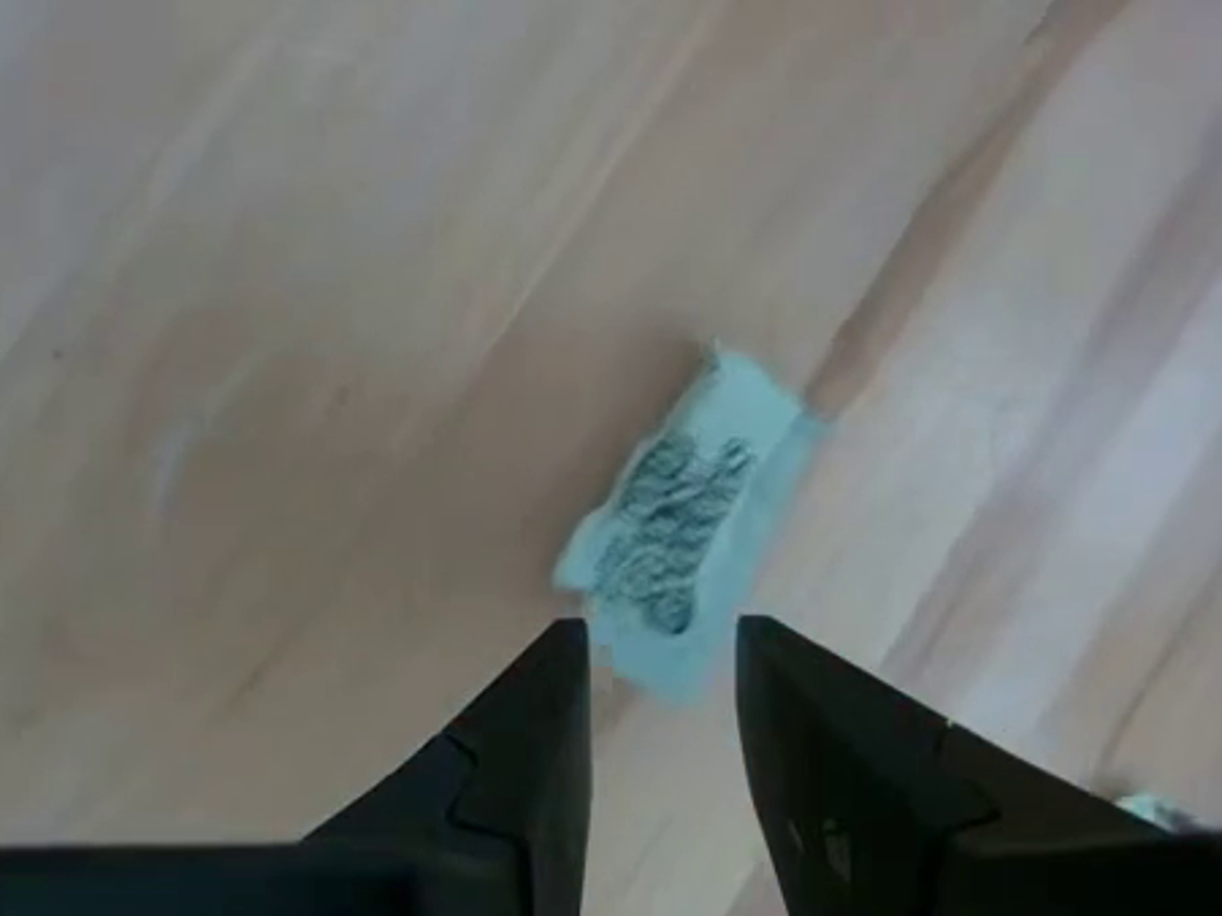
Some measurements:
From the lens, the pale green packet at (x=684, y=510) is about 12.9 centimetres away.
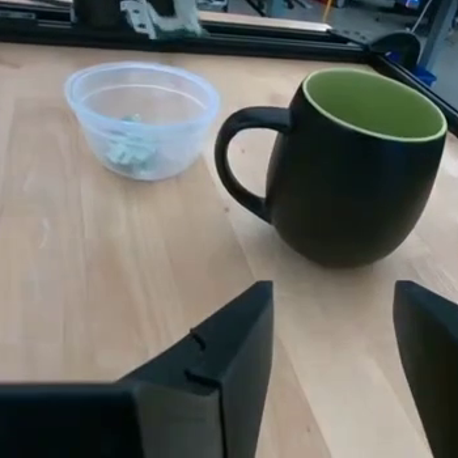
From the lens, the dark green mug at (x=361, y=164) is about 21.4 centimetres away.
